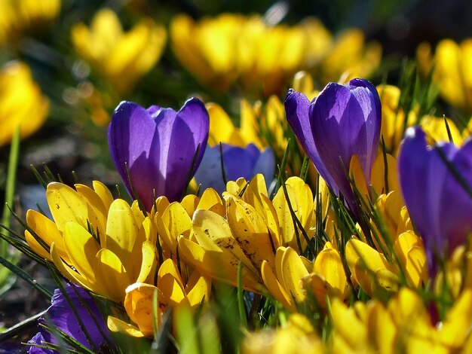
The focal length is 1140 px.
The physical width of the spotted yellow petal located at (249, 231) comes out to 1 cm.
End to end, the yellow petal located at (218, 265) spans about 3 cm.
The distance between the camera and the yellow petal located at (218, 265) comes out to 38 cm.
